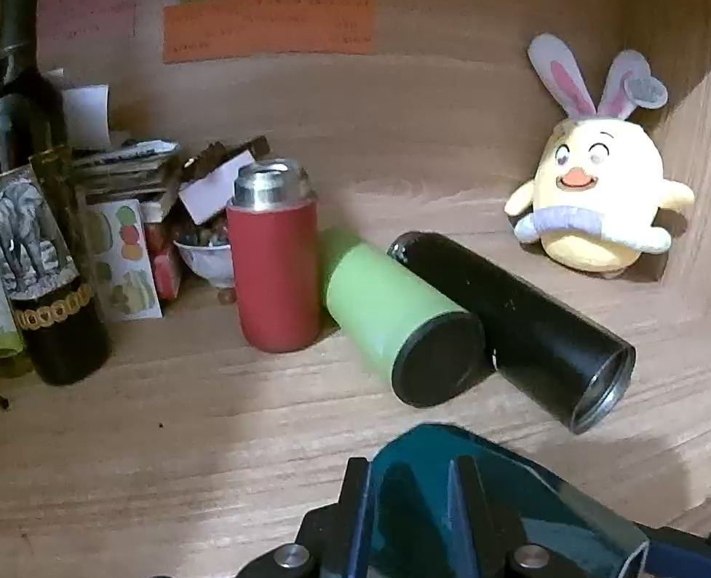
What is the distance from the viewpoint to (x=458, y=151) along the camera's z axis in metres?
0.486

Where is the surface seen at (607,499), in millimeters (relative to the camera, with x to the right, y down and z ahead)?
(134, 110, 191)

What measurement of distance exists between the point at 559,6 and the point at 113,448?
23.74 inches

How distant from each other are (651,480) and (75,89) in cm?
46.0

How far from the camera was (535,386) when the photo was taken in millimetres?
243

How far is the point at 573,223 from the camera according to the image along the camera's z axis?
0.388 m

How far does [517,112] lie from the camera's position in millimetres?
475

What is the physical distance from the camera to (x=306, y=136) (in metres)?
0.440

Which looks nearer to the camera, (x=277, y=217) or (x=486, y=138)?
(x=277, y=217)

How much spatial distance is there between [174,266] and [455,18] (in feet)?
1.223

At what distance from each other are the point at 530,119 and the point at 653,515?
1.480 feet

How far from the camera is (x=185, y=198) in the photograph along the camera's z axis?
36.3 cm

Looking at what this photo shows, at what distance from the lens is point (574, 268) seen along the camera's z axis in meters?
0.459

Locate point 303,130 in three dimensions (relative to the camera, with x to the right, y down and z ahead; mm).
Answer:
(-56, -163, 437)

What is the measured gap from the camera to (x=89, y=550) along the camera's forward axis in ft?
0.543

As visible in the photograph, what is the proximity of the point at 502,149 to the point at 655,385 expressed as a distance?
32.8cm

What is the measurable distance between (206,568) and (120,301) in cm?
25.5

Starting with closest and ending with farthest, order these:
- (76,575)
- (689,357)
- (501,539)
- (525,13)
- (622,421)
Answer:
(501,539), (76,575), (622,421), (689,357), (525,13)

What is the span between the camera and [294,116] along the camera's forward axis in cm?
42.8

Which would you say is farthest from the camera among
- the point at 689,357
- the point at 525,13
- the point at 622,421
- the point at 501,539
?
the point at 525,13

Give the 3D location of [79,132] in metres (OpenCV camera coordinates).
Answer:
(-0.208, -0.124, 0.275)
